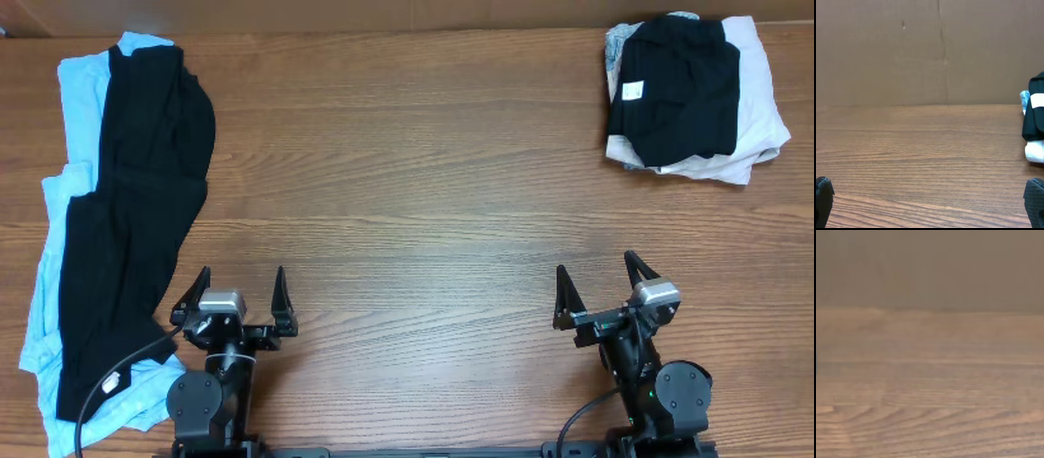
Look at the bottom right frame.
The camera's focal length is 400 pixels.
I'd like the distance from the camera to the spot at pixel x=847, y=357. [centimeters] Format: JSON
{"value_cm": 49}
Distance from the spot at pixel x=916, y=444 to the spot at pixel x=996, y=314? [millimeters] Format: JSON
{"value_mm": 317}
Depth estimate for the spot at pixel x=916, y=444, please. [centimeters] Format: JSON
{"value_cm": 36}
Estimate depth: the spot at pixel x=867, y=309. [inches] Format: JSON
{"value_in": 24}
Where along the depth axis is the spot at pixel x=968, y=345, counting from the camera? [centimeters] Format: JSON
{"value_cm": 53}
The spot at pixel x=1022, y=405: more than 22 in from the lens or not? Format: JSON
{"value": false}
